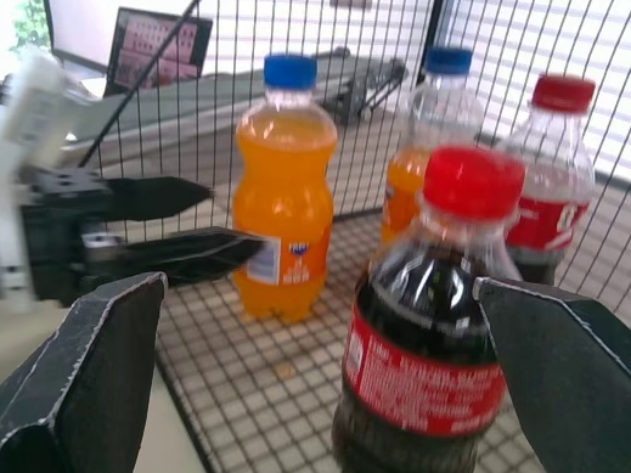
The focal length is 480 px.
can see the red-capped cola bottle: Yes
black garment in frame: No
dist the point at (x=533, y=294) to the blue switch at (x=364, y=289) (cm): Not visible
